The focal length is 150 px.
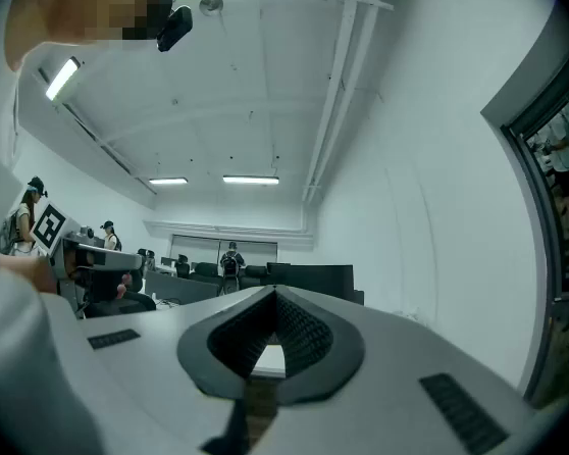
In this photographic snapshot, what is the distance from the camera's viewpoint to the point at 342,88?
1296mm

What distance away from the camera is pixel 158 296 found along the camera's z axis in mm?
1154

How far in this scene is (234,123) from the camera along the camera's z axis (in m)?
2.316

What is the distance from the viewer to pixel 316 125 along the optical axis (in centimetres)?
234.2

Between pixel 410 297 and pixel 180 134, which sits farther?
pixel 180 134

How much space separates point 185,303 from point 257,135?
112.57 inches

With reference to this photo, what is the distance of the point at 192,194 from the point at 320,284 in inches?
198.08

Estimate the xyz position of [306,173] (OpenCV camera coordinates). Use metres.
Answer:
(0.559, -1.333, 3.698)

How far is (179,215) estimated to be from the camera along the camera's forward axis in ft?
14.565

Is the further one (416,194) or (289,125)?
(289,125)

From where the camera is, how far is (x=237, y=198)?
14.639ft

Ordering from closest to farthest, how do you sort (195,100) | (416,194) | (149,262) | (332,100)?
(416,194), (332,100), (195,100), (149,262)

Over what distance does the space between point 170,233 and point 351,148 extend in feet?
18.539

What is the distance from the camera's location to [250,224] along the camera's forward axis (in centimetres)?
430.6

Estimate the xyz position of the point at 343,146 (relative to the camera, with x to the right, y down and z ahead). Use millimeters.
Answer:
(988, -1325, 2278)

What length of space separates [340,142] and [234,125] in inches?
76.02

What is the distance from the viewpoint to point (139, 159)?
3.053 metres

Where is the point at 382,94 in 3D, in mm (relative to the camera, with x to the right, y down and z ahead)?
(974, -1248, 1037)

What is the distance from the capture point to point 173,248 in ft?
14.963

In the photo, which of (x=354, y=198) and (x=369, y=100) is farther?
(x=354, y=198)

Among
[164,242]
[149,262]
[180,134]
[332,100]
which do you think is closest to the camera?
[332,100]

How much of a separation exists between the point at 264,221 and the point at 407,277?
145.32 inches

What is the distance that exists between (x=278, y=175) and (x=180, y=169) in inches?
109.57
